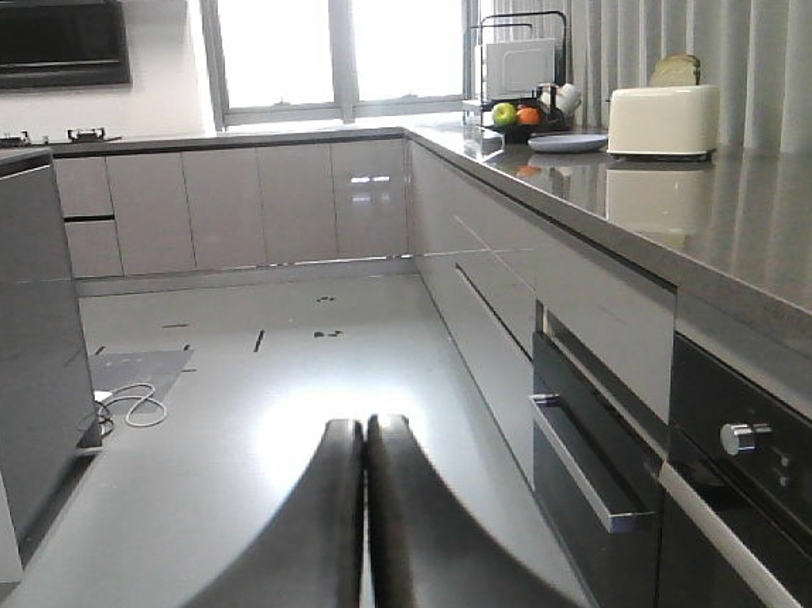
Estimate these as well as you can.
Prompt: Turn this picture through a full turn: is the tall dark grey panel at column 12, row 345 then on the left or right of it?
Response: left

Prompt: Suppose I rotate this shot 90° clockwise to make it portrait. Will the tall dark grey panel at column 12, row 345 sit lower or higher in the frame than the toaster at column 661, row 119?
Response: higher

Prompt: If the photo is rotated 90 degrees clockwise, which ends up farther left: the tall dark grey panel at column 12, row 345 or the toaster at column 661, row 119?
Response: the tall dark grey panel

